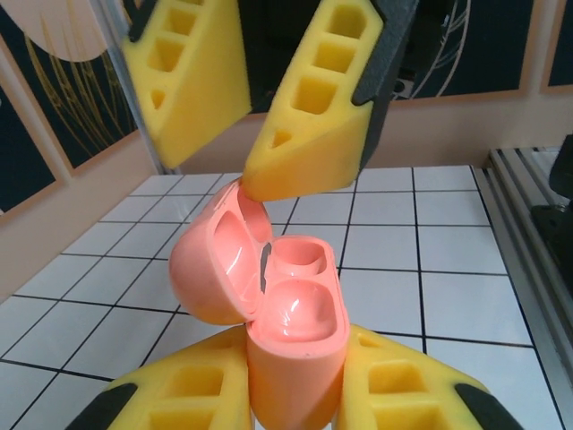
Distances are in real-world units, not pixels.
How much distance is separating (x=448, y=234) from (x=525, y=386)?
226 mm

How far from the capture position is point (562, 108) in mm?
614

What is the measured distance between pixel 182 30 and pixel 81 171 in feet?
2.180

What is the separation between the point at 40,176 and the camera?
59.4cm

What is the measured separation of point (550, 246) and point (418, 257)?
15.9cm

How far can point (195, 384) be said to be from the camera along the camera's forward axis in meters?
0.070

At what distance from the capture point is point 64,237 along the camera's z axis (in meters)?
0.637

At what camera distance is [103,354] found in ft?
1.375

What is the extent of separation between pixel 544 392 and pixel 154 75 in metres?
0.381

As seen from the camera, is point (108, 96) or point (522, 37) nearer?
point (522, 37)

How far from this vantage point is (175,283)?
2.63 inches

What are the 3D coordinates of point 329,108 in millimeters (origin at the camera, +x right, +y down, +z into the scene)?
(12, -29, 94)

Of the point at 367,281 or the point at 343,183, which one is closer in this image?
the point at 343,183

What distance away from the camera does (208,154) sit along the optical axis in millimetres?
855

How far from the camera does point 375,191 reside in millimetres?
624

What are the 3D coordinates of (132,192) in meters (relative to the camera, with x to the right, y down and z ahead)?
(-0.342, -0.056, 0.794)
